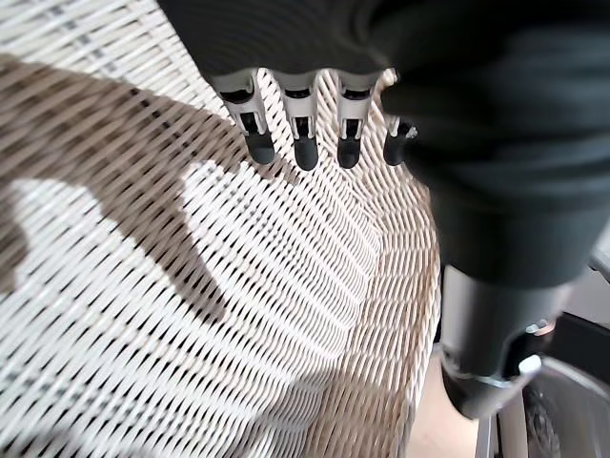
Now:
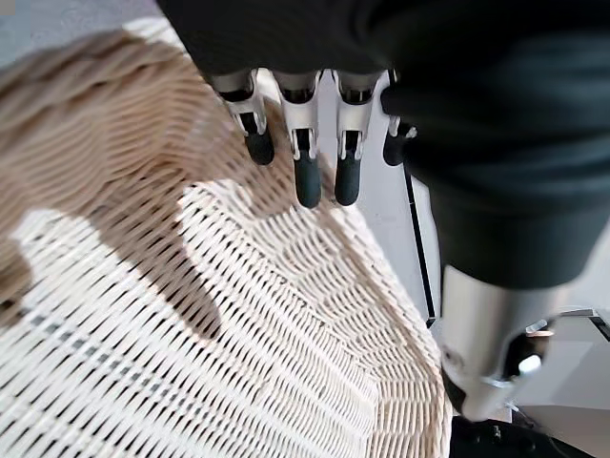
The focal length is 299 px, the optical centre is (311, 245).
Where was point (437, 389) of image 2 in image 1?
[437, 238]
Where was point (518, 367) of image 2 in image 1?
on the gripper
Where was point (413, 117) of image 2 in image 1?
on the gripper
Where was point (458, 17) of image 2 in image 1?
on the gripper
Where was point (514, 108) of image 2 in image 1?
on the gripper
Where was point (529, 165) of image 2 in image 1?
on the gripper
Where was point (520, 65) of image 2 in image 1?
on the gripper
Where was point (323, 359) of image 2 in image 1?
[329, 193]
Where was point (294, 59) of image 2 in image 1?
on the gripper
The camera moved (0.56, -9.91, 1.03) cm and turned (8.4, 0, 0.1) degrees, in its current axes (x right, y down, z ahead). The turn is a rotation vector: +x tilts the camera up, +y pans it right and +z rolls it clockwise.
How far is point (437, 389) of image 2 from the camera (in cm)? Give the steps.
In image 1: (437, 238)
Lens distortion: small
Without the rotation = (437, 238) rotated by (-8.4, 0, -0.1) degrees = (438, 282)
Disparity in y = 282 - 389 = -107 px
Pixels from centre = 282 - 245 = 37 px
Depth = (focal length * move down - pixels from centre * move ahead) / disparity = (299 * (-9.91) - 37 * 1.03) / (-107) = (-2963.09 - 38.11) / (-107) = -3001.2 / (-107) = 28.0 cm
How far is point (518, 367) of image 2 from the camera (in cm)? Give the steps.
In image 1: it moves with the camera, so can't triangulate
Depth ~ 7.5 cm
